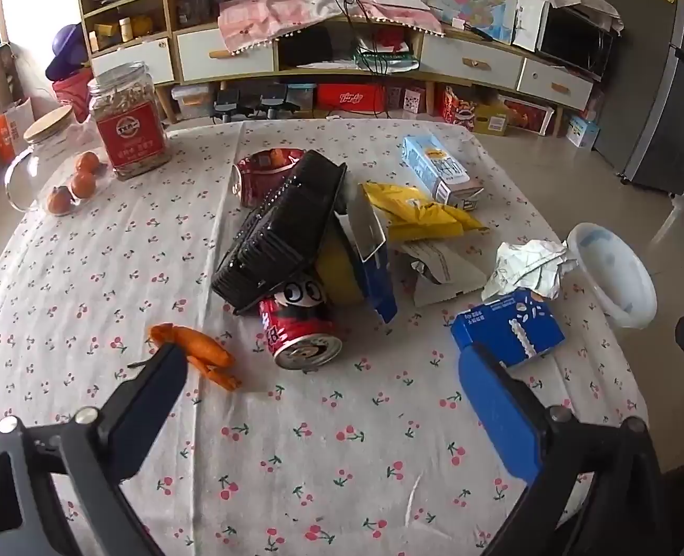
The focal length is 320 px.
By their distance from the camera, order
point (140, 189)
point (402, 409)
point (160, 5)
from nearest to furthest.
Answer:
point (402, 409), point (140, 189), point (160, 5)

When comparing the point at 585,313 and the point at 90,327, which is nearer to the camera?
the point at 90,327

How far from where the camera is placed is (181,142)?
418 mm

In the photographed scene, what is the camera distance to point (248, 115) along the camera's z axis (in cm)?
112.1

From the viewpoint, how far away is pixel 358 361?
0.242 m

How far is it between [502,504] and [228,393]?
21.9 cm

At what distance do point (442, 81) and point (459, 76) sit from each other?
3.07 inches

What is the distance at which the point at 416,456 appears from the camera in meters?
0.197

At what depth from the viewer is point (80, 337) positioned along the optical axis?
0.723ft

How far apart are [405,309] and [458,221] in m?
0.098

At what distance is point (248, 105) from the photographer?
104.9 centimetres

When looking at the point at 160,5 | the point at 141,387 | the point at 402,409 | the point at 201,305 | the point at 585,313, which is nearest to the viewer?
the point at 141,387

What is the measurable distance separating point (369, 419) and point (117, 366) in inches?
7.98

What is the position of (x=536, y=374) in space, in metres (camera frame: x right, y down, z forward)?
(0.168, 0.085, 0.234)

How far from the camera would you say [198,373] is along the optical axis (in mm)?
219

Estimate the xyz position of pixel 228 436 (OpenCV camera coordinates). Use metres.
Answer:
(-0.076, 0.110, 0.195)

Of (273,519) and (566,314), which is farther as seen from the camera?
(566,314)

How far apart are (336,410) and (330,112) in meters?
1.219

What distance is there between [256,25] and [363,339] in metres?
1.119

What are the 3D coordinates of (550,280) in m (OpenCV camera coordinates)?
(0.185, 0.006, 0.245)

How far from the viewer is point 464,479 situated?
0.606 feet

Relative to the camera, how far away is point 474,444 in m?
0.201

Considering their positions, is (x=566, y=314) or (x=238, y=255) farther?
(x=566, y=314)
